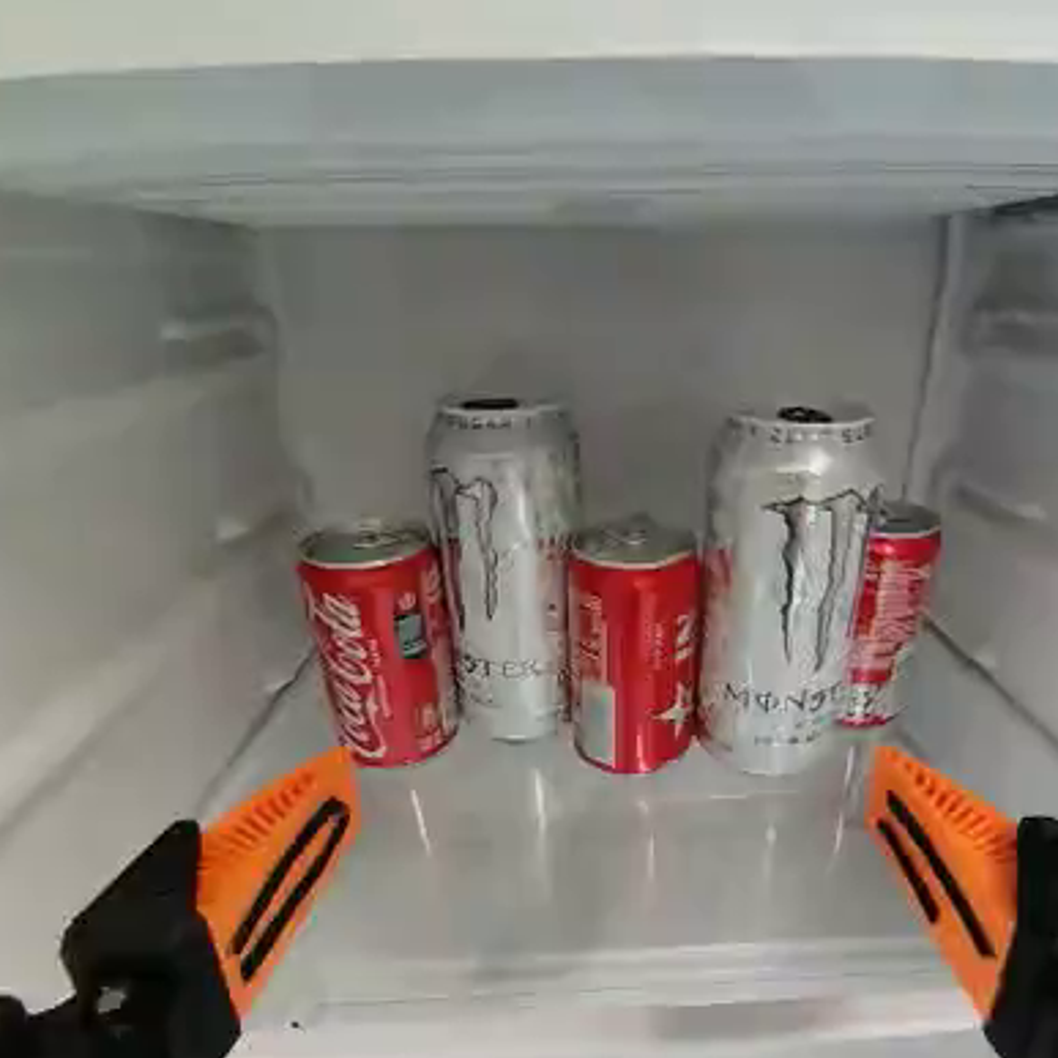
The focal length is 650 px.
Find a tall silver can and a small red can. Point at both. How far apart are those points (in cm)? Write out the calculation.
Tall silver can: pixel (504, 455), depth ~ 25.3 cm
Small red can: pixel (903, 545), depth ~ 27.9 cm
Difference across the image ~ 17.0 cm
Depth difference = 27.9 - 25.3 = 2.6 cm
Straight-line distance = sqrt(difference across the image**2 + depth difference**2) = sqrt(17.0**2 + 2.6**2) = 17.2 cm
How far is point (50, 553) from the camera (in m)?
0.201
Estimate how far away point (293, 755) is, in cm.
33.9
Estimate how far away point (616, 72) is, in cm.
10.2
